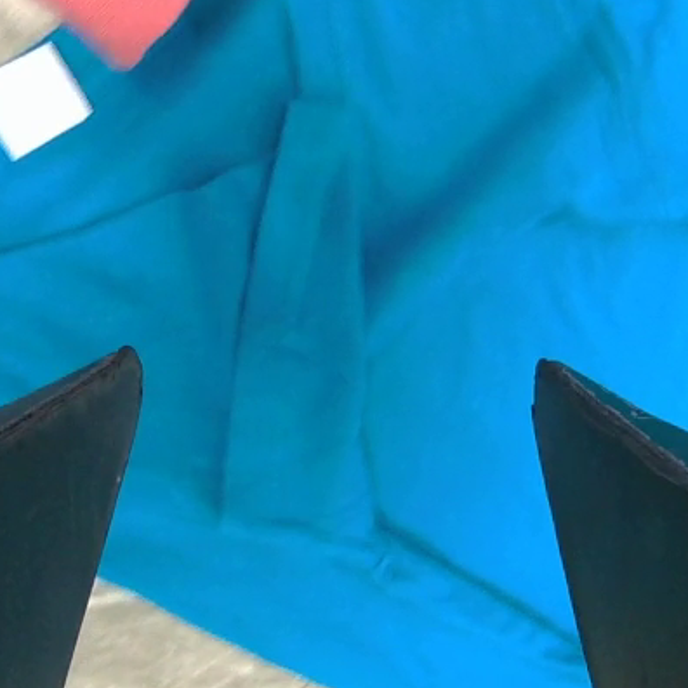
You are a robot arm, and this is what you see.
Query: If you stood in front of the camera, facing it, which way, right or left, would you turn your head to look straight at the teal t-shirt @ (504, 218)?
Result: left
Query: Which side of the photo is the teal t-shirt @ (504, 218) not on, left or right?
Result: left
